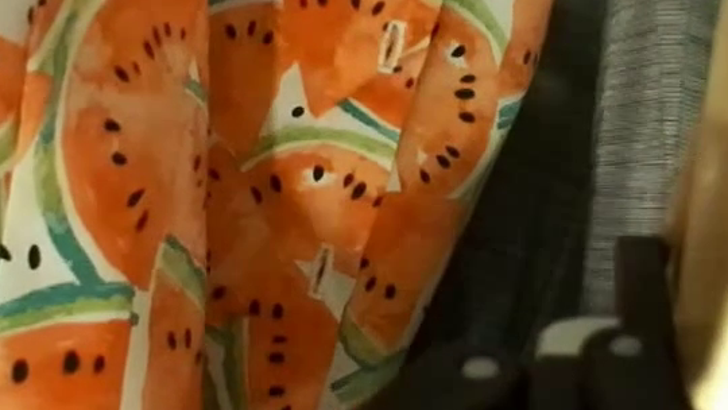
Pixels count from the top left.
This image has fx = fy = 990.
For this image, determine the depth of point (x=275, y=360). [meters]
0.410 m
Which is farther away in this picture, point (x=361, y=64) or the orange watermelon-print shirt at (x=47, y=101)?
point (x=361, y=64)
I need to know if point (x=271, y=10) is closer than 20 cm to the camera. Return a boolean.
false
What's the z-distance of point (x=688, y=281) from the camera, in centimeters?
13.4 cm
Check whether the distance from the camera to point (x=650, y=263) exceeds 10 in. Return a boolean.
false
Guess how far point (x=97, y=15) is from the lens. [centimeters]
29.3 cm
